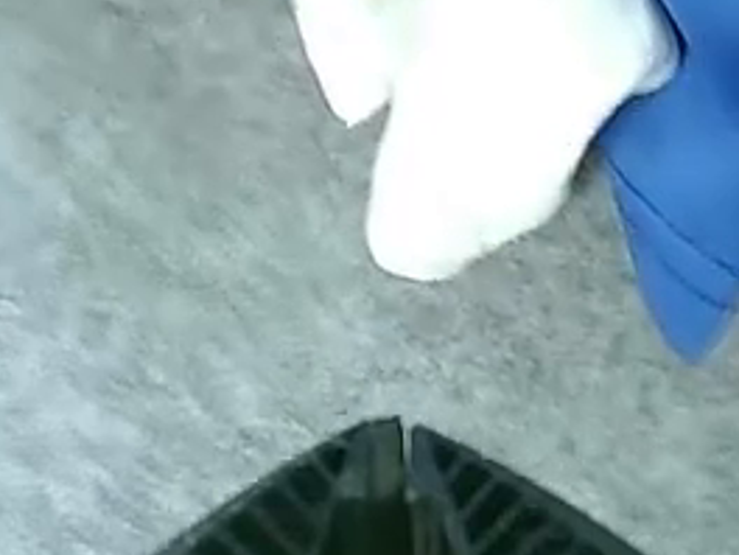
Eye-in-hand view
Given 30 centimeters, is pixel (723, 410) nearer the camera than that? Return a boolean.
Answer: true
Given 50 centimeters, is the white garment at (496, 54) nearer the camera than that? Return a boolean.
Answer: true
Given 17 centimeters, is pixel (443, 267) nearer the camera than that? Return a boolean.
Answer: false
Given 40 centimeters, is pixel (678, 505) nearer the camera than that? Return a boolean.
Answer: true
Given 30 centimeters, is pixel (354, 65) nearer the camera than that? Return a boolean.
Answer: true
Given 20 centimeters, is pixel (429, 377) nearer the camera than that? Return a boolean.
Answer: false
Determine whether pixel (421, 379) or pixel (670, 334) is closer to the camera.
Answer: pixel (670, 334)
